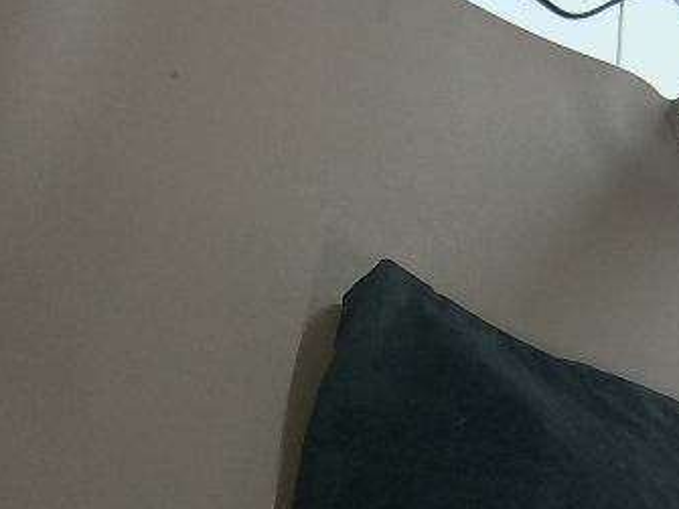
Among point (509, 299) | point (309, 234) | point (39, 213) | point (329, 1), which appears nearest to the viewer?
point (39, 213)

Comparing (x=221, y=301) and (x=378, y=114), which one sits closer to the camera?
(x=221, y=301)

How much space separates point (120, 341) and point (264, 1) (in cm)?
17.4

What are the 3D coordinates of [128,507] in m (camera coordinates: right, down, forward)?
(-0.068, 0.081, 0.301)

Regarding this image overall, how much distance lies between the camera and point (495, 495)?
0.354 m

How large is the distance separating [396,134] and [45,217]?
0.158 metres

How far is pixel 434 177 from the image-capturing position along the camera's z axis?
0.413 meters

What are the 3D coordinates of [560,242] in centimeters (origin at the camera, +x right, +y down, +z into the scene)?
(10.0, -0.5, 42.7)

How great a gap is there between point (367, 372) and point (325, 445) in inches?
1.35

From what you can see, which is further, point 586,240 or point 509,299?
point 586,240

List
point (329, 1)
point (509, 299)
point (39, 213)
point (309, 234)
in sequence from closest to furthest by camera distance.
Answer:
point (39, 213), point (309, 234), point (509, 299), point (329, 1)

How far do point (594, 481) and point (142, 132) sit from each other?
8.81 inches

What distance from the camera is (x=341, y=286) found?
1.215 feet

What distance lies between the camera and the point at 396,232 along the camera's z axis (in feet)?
1.289

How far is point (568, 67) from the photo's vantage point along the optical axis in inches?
18.81

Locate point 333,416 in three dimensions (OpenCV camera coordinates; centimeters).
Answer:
(-0.2, 5.8, 33.4)

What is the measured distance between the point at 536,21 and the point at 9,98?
418 millimetres

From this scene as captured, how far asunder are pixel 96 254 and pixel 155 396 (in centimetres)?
5.5

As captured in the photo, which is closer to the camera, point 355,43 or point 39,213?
point 39,213

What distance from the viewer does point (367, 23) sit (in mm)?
435

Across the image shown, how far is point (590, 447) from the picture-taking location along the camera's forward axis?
380mm

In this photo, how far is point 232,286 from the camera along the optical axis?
35.0 cm

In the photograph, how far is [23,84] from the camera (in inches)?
13.71
